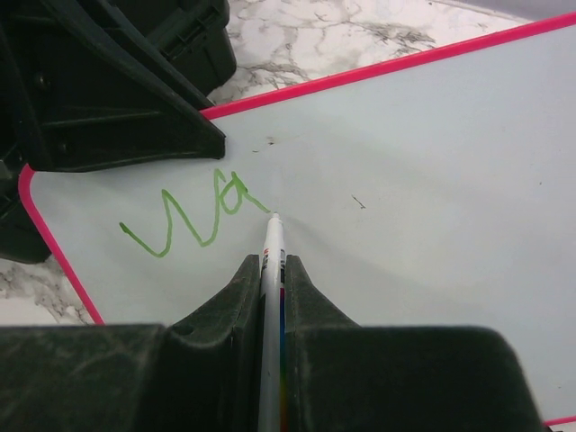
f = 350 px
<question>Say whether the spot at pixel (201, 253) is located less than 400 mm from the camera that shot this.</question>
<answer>Yes.</answer>
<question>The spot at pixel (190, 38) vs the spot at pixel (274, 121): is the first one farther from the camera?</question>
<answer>Yes.</answer>
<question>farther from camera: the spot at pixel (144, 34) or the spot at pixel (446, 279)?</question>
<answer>spot at pixel (144, 34)</answer>
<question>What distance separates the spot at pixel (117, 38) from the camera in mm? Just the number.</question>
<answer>155</answer>
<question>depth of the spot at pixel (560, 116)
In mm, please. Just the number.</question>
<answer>183</answer>
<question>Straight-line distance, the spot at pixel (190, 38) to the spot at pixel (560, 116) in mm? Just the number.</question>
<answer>370</answer>
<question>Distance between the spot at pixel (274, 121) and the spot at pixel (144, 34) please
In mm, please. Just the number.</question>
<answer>284</answer>
